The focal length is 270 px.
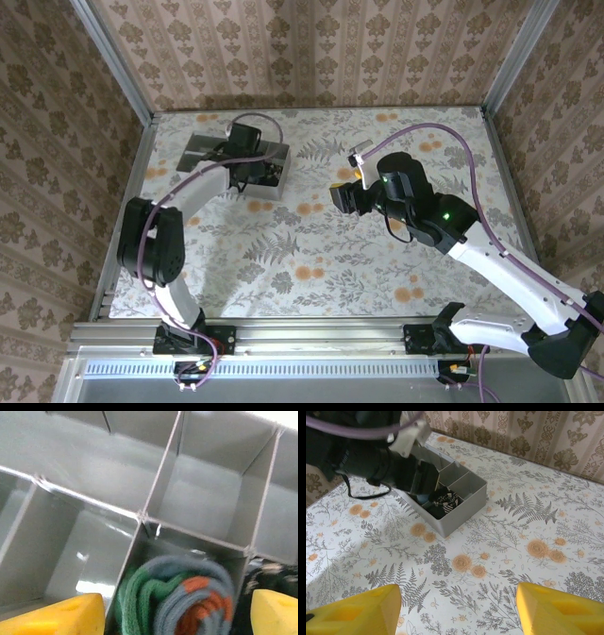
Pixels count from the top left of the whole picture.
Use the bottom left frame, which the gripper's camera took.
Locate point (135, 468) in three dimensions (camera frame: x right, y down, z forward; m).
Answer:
(-0.011, -0.047, 0.232)

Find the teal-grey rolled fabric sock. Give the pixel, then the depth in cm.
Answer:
(178, 618), 10.9 cm

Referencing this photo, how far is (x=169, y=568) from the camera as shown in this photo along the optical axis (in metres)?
0.127

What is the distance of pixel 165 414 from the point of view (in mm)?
180

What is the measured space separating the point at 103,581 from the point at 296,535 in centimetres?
16.1

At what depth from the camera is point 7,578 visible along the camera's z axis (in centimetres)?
15.9

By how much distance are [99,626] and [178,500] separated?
14.8cm

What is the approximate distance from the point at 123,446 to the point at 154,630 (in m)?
0.169

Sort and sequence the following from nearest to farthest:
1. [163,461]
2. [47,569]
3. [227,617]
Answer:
1. [227,617]
2. [163,461]
3. [47,569]

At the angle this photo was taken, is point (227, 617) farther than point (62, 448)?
No

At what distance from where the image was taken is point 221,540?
0.216 meters

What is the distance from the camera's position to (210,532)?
21.8cm

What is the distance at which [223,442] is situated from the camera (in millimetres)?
183

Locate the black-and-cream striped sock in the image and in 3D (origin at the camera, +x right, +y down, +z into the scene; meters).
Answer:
(295, 583), at (0.070, 0.029, 0.125)

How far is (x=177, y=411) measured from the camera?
0.173 meters

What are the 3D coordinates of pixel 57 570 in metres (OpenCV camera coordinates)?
(-0.071, 0.037, 0.220)

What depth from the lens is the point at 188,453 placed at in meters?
0.222

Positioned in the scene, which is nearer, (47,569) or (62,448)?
(47,569)

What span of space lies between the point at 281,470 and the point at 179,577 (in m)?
0.126
